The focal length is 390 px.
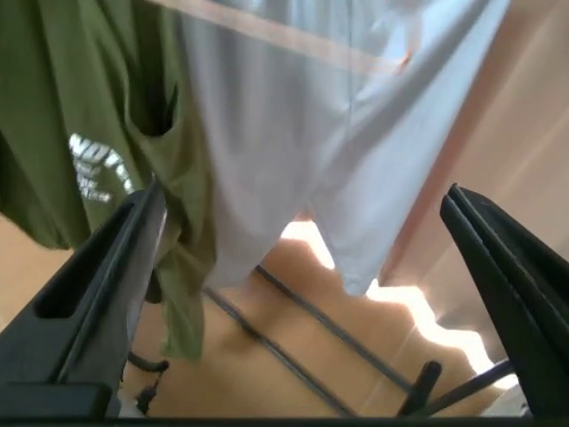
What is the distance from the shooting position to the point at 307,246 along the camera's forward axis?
1.162 metres

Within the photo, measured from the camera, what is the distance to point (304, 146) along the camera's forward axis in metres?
0.633

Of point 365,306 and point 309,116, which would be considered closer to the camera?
point 309,116

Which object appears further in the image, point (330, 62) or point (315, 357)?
point (315, 357)

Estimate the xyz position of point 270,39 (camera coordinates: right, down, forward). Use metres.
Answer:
(-0.017, -0.219, 0.485)

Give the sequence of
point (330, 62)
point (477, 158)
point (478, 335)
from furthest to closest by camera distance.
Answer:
point (478, 335), point (477, 158), point (330, 62)

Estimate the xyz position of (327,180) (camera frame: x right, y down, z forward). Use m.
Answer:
(0.078, -0.059, 0.696)

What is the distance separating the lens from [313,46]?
0.499 meters

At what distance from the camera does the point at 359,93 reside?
540 millimetres

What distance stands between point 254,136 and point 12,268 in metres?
0.911

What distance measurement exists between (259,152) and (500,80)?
410 millimetres

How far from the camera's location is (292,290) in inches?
42.59

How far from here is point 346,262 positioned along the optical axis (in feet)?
2.770

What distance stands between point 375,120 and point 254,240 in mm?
313

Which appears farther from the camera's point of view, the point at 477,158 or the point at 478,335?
the point at 478,335

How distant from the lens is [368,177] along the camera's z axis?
0.676 metres

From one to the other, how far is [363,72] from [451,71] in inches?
4.57

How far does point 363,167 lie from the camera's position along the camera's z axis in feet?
2.175

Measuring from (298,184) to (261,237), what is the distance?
125mm

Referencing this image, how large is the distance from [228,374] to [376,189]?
0.587m

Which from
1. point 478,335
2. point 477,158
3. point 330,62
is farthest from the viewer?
point 478,335

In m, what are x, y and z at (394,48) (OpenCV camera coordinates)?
(0.140, -0.212, 0.494)

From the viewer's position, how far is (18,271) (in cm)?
107.4
